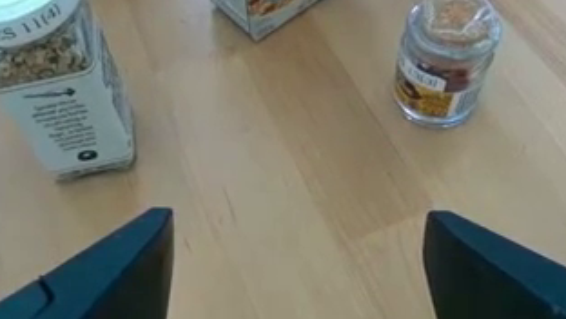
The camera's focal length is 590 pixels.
Need depth of pixel 507,96 from the camera. Report lengths in cm. Number only.
Answer: 29.9
From the camera, how far is pixel 517,66? Report lengths in cm. Number only.
Answer: 30.9
camera distance: pixel 107,216 less than pixel 369,58?
Answer: yes
I'm checking: pixel 287,167 further than 50 centimetres from the camera?
Answer: no
